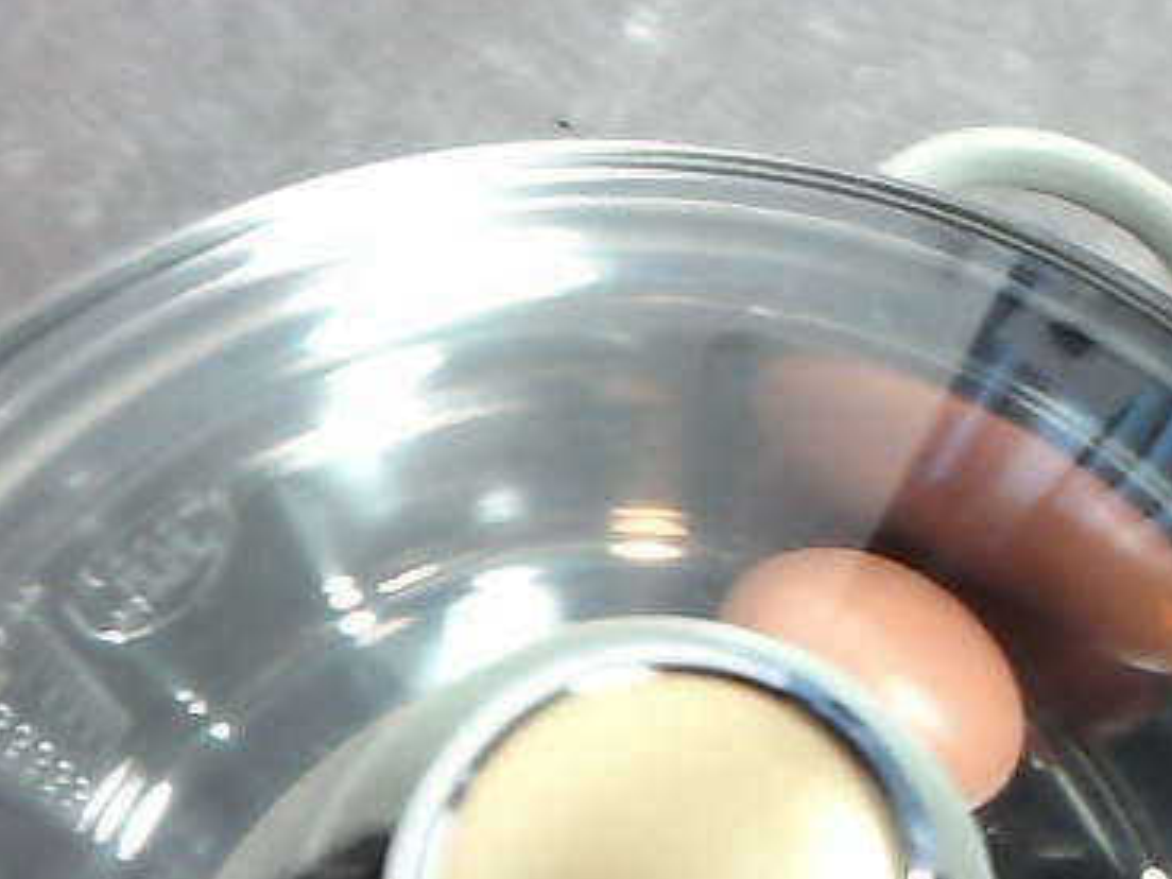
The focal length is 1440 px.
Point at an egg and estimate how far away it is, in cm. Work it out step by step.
Position in the image: (890, 654)
Edge pixels: (777, 557), (1023, 745)
Span in the image = √((1023 − 777)² + (745 − 557)²) = 310 px
True span ≈ 5.5 cm
Depth = focal length × true span ÷ span in the image = 1440 × 5.5 ÷ 310 = 25.5 cm
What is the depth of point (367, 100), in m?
0.390
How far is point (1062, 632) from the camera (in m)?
0.241
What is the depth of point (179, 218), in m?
0.370
